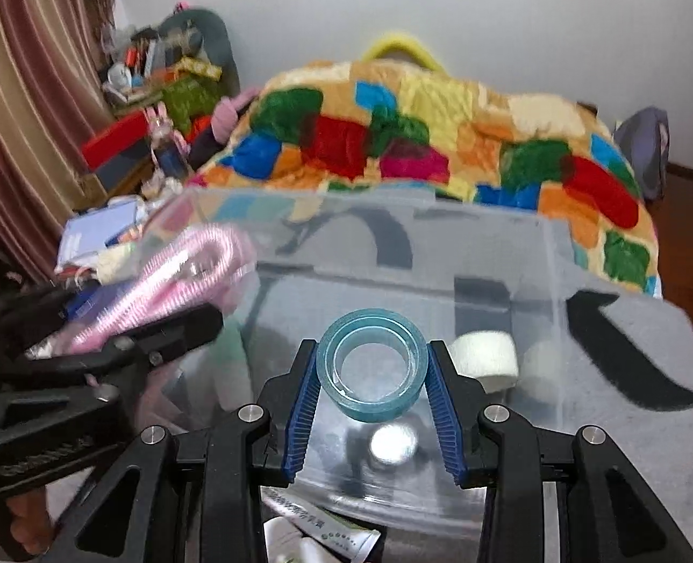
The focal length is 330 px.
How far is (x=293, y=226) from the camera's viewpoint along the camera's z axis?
0.22 metres

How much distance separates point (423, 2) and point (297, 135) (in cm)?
111.1

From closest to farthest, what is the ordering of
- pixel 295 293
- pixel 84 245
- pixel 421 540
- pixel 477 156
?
pixel 421 540, pixel 295 293, pixel 477 156, pixel 84 245

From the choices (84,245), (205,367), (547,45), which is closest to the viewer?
(205,367)

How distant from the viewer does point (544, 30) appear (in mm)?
950

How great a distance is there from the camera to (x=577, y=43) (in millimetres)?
922

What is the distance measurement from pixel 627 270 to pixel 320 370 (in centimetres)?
49.5

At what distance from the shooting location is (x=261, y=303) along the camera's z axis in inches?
9.71

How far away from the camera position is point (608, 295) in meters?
0.20

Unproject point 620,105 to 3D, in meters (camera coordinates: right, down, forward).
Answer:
(1.349, -0.868, 1.044)

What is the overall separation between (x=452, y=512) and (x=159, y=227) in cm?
25.6

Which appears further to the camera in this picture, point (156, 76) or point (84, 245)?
point (156, 76)

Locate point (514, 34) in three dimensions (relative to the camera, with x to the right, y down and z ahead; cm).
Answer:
(72.8, -109.9, 102.7)

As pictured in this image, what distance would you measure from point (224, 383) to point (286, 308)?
0.07m

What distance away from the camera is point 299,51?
1373 mm

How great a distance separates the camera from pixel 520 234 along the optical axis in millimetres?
171

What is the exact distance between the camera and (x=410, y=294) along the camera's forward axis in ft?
0.76

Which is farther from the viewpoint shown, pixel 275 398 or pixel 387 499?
pixel 387 499

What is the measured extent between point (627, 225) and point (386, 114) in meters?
0.52

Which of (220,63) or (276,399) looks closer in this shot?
(276,399)

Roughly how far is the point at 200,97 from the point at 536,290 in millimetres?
1756

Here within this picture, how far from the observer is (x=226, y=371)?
0.21m

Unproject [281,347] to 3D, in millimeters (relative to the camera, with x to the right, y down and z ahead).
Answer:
(-44, 45, 219)
